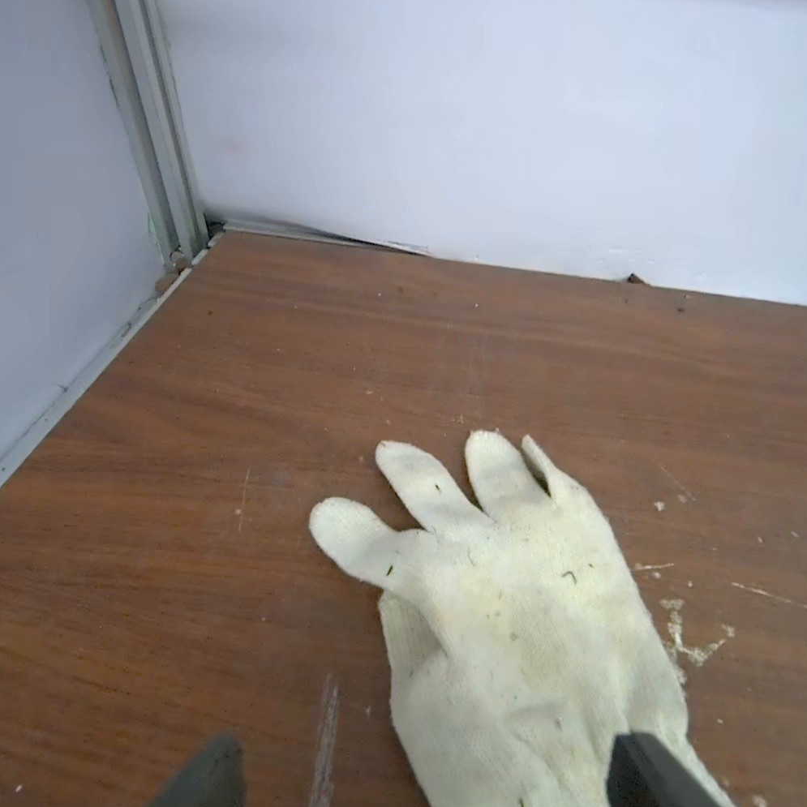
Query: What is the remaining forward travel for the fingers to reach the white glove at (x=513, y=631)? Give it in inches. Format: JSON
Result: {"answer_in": 3.8}
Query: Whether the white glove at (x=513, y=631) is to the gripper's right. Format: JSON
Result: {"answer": true}
